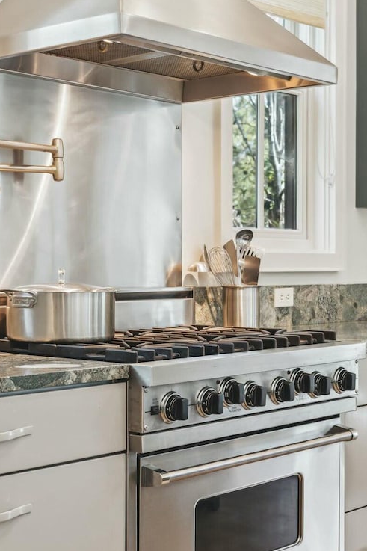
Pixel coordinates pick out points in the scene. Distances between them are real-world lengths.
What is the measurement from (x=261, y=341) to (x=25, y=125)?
3.03 feet

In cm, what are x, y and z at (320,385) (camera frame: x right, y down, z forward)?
(38, 30, 243)

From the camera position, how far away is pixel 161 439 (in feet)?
6.57

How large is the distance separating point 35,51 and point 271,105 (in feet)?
5.12

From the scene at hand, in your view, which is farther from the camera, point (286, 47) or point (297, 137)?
point (297, 137)

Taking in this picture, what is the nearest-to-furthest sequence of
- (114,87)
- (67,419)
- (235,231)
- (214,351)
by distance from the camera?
(67,419), (214,351), (114,87), (235,231)

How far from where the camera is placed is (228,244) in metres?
3.10

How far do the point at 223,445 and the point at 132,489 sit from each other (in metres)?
0.29

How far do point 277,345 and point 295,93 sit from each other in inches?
61.3

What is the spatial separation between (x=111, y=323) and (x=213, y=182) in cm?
101

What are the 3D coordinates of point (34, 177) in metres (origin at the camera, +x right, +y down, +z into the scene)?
(-0.43, -0.29, 2.58)

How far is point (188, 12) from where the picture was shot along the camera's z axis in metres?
2.30

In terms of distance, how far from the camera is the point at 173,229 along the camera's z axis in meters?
3.01

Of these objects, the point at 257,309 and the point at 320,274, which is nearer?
the point at 257,309

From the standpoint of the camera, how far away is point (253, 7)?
2597 mm

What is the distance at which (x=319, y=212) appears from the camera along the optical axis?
12.2ft

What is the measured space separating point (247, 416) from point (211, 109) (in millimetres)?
1342

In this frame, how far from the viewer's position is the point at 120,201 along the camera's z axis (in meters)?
2.83

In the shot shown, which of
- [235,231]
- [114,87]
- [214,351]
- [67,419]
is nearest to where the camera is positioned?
[67,419]

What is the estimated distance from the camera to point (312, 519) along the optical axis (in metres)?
2.48

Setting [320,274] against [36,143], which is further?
[320,274]

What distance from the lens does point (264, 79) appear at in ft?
9.18

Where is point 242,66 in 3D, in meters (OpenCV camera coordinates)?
(0.16, -0.57, 2.43)
